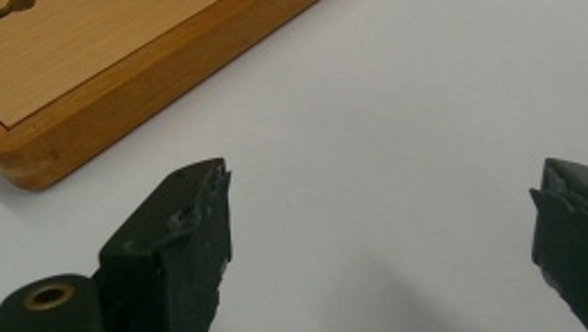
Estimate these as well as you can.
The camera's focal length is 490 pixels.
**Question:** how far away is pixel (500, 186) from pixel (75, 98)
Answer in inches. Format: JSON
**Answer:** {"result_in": 5.4}

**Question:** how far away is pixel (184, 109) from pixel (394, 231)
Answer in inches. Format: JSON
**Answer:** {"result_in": 3.4}

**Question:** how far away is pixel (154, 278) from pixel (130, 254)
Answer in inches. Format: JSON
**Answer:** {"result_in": 0.2}

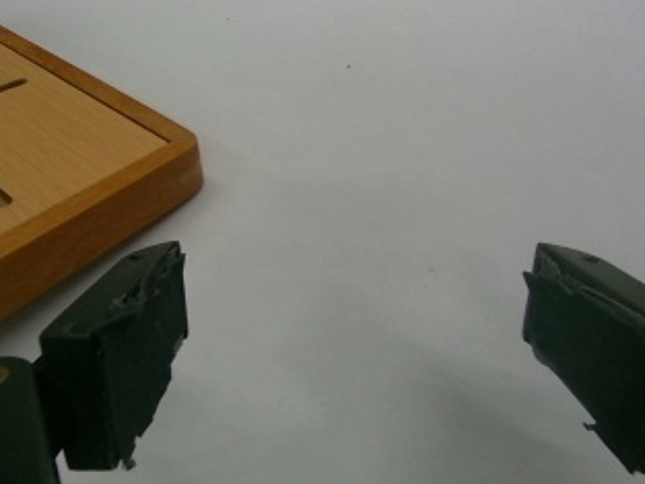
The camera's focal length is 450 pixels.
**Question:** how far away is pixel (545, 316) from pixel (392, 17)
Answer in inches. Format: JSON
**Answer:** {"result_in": 7.8}

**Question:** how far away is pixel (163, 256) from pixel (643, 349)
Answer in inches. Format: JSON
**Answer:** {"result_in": 3.2}

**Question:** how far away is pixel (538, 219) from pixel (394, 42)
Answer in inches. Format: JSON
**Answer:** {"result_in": 4.7}

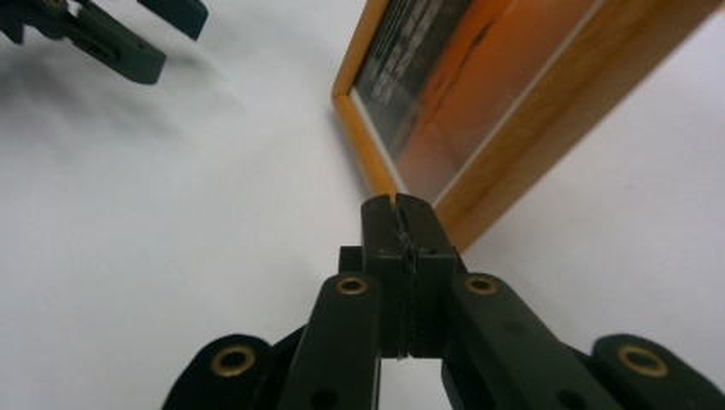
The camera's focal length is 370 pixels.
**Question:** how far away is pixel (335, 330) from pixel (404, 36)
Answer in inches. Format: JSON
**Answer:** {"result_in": 5.6}

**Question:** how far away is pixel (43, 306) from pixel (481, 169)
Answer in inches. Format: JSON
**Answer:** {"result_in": 7.4}

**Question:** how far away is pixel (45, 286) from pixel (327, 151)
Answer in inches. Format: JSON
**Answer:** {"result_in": 5.7}

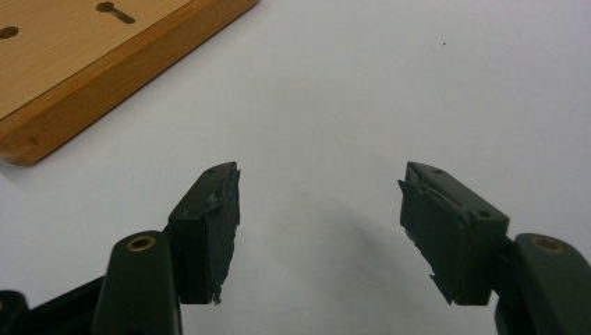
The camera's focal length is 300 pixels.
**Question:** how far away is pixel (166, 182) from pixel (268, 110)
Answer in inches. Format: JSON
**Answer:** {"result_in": 2.4}

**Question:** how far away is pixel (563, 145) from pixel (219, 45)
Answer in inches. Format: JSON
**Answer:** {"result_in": 7.5}

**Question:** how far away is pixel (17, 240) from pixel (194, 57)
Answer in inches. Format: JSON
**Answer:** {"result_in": 4.7}

